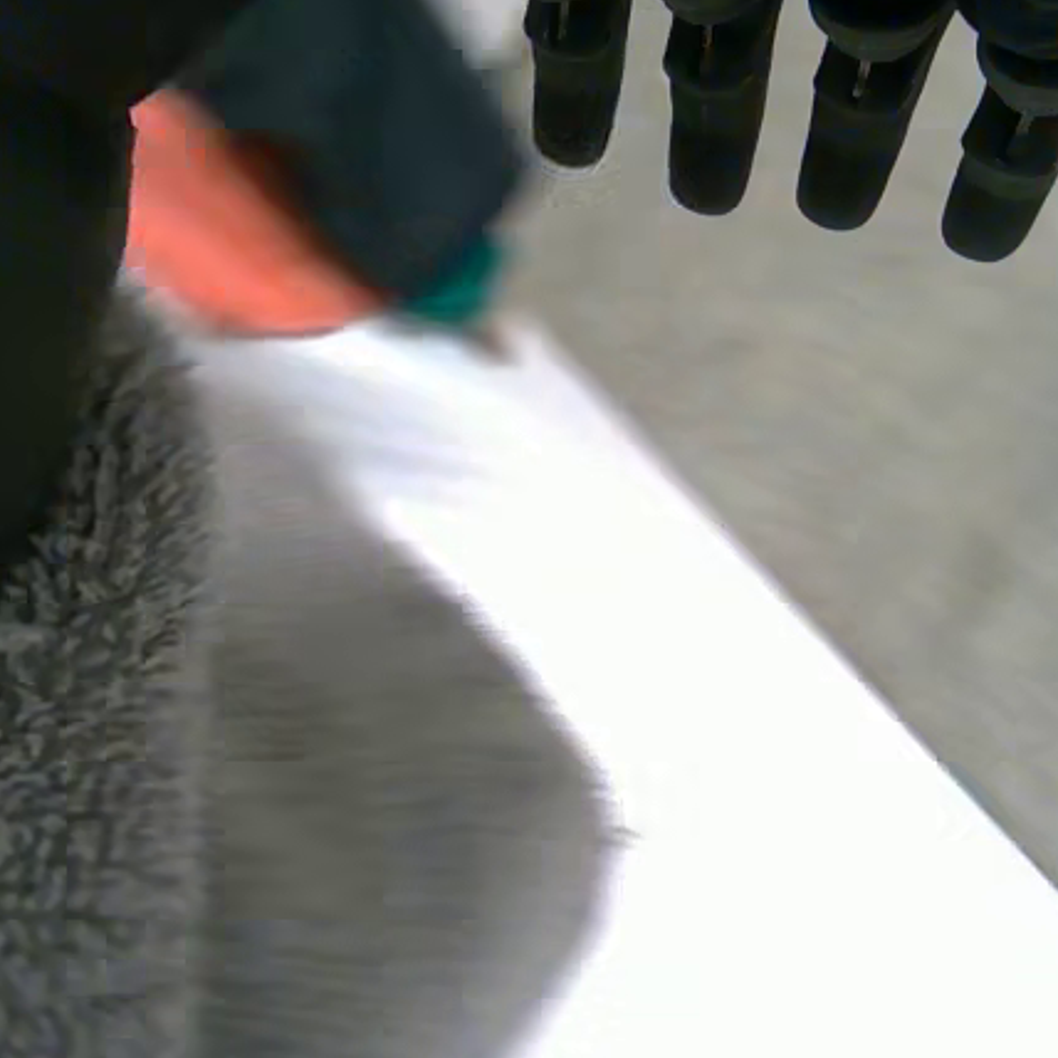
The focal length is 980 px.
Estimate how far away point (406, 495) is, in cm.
41.6
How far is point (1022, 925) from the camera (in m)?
0.49
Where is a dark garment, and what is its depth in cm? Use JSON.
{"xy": [339, 70], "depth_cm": 47.5}
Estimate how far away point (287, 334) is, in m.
0.47
